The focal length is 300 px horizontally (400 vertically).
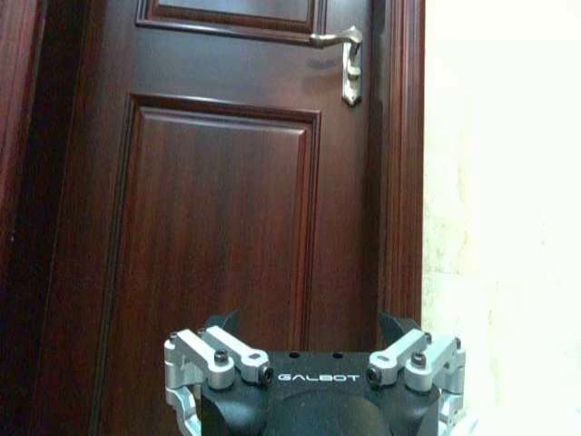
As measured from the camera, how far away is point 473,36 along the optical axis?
62.6 centimetres

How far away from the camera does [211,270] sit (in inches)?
25.82

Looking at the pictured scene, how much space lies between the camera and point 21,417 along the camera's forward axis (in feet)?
1.913

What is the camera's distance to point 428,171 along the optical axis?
59.0 cm

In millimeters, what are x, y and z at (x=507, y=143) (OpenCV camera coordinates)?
(432, -117, 601)

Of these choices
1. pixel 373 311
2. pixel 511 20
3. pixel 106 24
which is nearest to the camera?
pixel 373 311

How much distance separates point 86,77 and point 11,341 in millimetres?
440

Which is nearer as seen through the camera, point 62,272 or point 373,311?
point 373,311

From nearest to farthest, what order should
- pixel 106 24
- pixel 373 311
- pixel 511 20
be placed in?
pixel 373 311 < pixel 511 20 < pixel 106 24

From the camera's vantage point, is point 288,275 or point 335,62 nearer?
point 288,275

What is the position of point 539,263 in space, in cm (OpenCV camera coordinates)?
(47.4, 6.3, 57.3)

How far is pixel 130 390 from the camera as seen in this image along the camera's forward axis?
2.056 feet

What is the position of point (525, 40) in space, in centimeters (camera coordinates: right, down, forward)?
(48.8, -28.7, 62.9)

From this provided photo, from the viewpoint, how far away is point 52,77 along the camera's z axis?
61.3cm

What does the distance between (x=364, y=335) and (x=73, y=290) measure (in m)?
0.627

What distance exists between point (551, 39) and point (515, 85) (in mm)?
117

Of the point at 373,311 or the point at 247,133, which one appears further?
the point at 247,133

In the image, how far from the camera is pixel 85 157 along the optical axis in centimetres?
66.5

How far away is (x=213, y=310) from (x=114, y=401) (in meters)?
0.249

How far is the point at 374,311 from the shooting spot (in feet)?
1.866

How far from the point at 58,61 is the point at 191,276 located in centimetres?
44.1

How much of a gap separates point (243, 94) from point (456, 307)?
1.859 feet

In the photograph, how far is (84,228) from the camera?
65.0 cm
